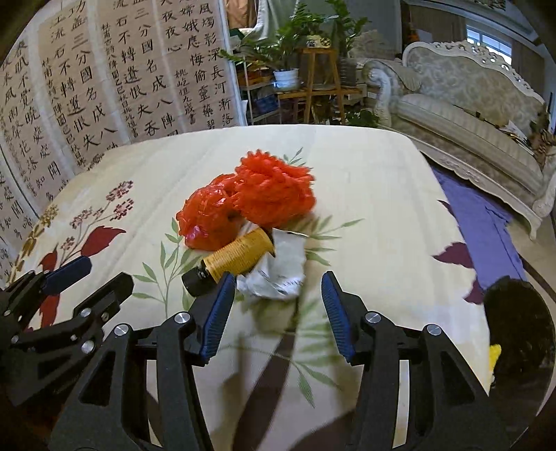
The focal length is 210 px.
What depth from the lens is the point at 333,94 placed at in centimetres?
120.2

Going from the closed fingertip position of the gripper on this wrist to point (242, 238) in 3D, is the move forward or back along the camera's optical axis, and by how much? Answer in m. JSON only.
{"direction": "forward", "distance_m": 0.023}

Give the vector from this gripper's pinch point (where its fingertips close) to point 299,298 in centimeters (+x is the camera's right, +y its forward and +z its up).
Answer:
(1.3, 1.0, -1.4)

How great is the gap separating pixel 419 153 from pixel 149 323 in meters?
0.382

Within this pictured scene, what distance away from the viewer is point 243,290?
135 mm

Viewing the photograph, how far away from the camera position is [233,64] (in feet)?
2.920

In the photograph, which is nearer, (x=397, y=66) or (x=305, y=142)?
(x=305, y=142)

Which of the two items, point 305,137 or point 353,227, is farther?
point 305,137

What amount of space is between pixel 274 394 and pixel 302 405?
0.73 inches

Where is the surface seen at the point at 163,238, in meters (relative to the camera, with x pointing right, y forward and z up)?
(-0.116, 0.192, -0.014)

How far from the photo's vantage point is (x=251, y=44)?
3.162ft

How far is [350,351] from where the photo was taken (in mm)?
65

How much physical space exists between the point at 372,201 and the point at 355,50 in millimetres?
3194

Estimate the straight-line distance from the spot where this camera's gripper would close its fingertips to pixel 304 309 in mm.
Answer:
26

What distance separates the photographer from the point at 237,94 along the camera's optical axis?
1.020 m

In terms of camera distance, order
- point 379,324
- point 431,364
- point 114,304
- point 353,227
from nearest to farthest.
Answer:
point 431,364 → point 379,324 → point 114,304 → point 353,227

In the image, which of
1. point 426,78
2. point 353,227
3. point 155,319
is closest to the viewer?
point 155,319

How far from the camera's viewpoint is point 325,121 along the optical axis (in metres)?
1.369

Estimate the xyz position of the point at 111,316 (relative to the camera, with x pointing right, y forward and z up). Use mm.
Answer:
(-100, 90, -55)

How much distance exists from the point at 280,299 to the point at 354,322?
0.072 metres

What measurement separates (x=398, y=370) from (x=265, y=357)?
0.089 metres

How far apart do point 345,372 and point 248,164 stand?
0.146 meters

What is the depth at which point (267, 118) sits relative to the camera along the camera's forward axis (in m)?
1.468

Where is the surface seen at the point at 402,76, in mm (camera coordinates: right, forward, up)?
(958, 1156, 1142)

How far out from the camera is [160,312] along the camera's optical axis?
0.138m

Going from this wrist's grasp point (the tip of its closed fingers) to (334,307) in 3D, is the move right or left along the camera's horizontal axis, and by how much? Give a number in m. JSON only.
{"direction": "right", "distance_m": 0.025}

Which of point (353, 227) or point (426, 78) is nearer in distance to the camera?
point (353, 227)
